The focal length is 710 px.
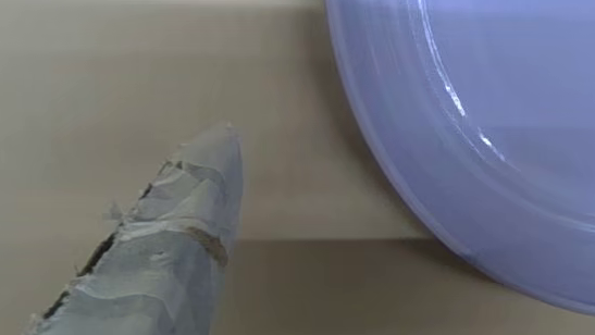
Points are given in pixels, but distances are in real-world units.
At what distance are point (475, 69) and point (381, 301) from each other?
2.97 inches

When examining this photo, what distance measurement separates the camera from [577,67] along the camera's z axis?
185 millimetres

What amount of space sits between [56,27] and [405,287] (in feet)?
0.384

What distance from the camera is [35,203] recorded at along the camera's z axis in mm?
195

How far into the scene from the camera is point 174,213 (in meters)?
0.108

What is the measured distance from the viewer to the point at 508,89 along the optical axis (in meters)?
0.185

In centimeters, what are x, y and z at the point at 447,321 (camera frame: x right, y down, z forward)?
(4.7, 4.8, 21.4)

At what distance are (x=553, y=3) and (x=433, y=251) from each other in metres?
0.078

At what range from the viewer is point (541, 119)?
0.188 meters

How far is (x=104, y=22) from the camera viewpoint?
0.180 meters

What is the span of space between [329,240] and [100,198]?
0.062 meters

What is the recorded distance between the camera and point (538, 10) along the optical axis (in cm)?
18.0

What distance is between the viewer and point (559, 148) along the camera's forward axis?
190 mm

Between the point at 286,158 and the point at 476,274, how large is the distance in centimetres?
6.8

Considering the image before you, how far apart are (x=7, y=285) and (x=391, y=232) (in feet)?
0.348

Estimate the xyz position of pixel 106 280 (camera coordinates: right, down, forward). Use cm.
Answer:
(-2.5, 1.5, 9.8)

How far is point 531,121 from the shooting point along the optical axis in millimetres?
188

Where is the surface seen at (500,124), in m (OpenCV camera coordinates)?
(0.055, -0.012, 0.187)
